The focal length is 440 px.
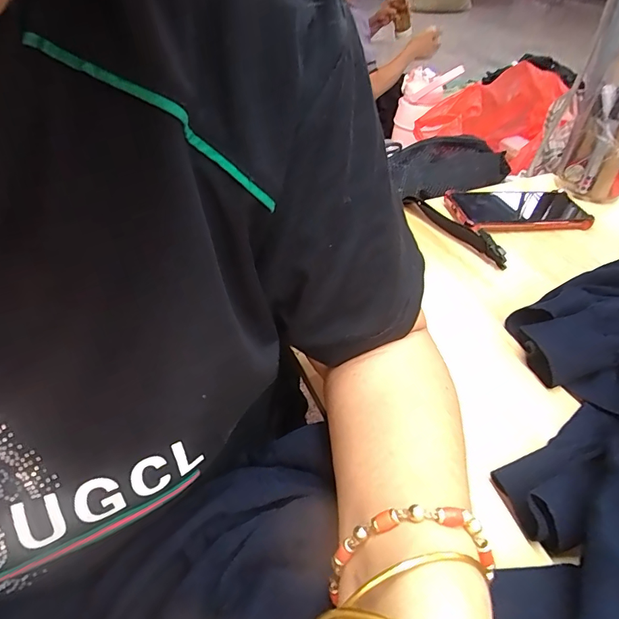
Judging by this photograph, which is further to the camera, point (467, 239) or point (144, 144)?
point (467, 239)

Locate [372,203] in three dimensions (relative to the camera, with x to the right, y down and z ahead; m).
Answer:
(0.031, -0.052, 0.215)

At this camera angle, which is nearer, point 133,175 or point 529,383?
point 133,175

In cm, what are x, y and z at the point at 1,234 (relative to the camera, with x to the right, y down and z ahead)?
(-10.1, -2.4, 14.3)

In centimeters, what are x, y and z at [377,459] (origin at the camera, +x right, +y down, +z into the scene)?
(3.1, 6.8, 19.8)

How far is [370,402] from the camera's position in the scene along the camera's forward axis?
0.231 metres

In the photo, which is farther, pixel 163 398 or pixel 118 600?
pixel 118 600

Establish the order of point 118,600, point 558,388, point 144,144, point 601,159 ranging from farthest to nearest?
point 601,159 > point 558,388 > point 118,600 > point 144,144

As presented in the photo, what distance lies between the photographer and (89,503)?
0.192 m

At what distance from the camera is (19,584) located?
0.668 feet

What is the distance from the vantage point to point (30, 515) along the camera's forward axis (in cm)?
18.5

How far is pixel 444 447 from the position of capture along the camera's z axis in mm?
200

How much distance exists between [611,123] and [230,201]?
0.591 metres

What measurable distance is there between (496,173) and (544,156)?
166mm

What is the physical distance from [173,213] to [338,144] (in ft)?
0.255

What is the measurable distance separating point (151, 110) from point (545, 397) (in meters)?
0.356

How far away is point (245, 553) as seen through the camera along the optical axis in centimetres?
22.2

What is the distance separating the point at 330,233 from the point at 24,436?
157mm

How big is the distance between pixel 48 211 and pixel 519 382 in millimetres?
375

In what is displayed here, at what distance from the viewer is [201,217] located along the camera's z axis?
0.166 m

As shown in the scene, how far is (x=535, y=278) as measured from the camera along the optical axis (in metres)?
0.454

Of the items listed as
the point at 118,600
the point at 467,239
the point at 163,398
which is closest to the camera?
the point at 163,398

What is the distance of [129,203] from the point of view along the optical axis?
0.154 metres
